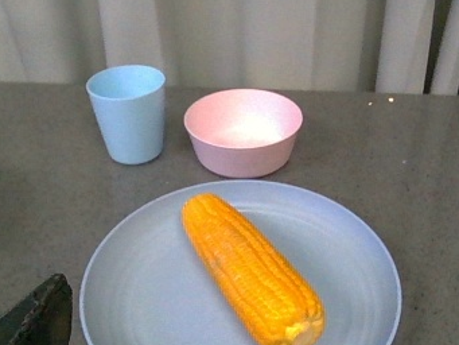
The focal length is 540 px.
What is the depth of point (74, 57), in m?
0.730
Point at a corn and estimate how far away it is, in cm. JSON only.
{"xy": [253, 272], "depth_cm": 35.8}
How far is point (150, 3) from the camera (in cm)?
65.4
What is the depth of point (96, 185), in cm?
53.3
